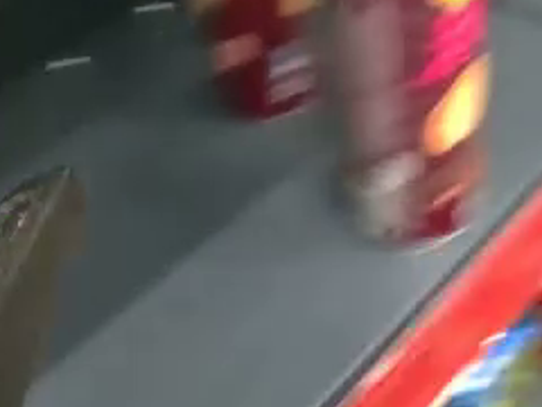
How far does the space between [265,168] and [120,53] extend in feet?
0.530

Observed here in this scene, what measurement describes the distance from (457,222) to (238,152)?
0.150m

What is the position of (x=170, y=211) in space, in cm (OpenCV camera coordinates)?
(-5.7, 0.6, 43.8)

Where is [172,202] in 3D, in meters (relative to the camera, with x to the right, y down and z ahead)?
(-0.057, 0.000, 0.444)

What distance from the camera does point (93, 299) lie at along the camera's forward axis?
15.68 inches

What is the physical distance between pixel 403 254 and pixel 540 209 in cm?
8.3

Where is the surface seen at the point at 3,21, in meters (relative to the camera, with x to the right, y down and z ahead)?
(-0.163, -0.111, 0.470)

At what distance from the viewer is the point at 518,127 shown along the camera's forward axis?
1.462ft

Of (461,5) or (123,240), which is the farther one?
(123,240)

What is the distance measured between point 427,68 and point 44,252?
0.239 meters

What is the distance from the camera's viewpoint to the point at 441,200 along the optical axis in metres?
0.369

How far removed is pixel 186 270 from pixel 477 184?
0.170 metres

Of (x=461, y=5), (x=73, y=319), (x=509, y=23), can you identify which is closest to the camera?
(x=461, y=5)

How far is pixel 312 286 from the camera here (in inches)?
14.98

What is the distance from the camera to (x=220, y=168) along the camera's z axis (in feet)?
1.507

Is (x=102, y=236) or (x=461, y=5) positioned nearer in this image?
(x=461, y=5)

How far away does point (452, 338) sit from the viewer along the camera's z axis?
364 millimetres

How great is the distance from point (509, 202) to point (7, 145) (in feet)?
1.060

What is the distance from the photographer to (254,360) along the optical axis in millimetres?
353

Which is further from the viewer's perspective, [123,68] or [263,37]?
[123,68]

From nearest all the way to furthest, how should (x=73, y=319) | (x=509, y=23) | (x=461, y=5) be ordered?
(x=461, y=5) → (x=73, y=319) → (x=509, y=23)

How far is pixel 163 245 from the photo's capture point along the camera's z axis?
41.8 cm

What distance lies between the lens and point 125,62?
547 mm
